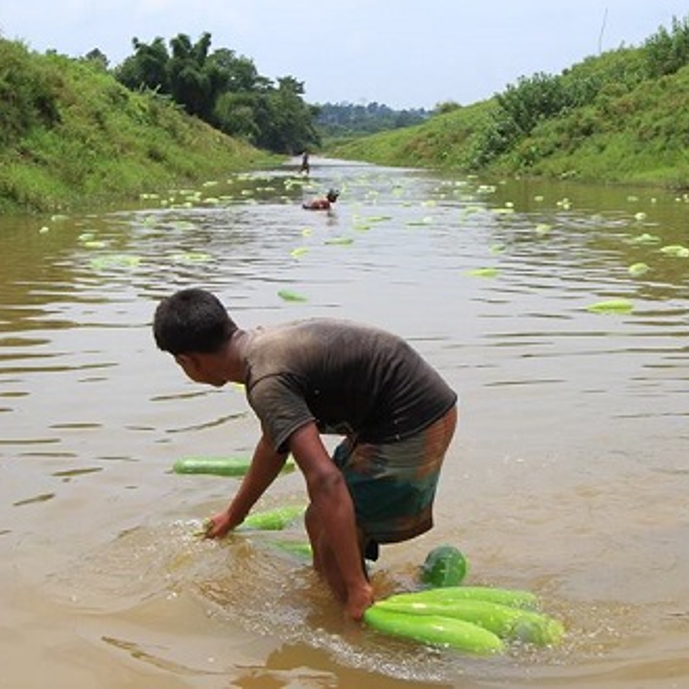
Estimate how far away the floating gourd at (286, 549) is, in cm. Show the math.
Opposite edges: (265, 543), (312, 552)
True size: about 19.7 cm
Size in the image = sqrt((312 - 265)^2 + (552 - 543)^2) = 48 px
Focal length: about 1160 px
Distance = focal length * true size / size in the image = 1160 * 19.7 / 48 = 476.1 cm
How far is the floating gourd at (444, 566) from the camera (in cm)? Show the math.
Opposite edges: (420, 566), (469, 566)
True size: about 18.1 cm
Size in the image = 469 - 420 = 49 px
Distance = focal length * true size / size in the image = 1160 * 18.1 / 49 = 428.5 cm
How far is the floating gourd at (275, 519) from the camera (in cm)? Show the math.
Opposite edges: (239, 525), (304, 514)
True size: about 28.2 cm
Size in the image = sqrt((304 - 239)^2 + (525 - 514)^2) = 66 px
Distance = focal length * true size / size in the image = 1160 * 28.2 / 66 = 495.6 cm
